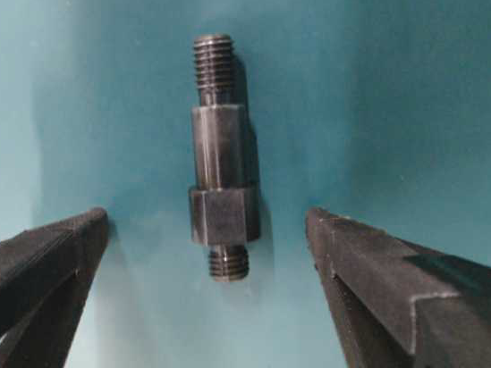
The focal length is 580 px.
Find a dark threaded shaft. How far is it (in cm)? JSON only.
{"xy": [212, 48], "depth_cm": 15.0}
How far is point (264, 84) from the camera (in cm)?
16.5
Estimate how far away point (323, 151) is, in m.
0.168
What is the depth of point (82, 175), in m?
0.174
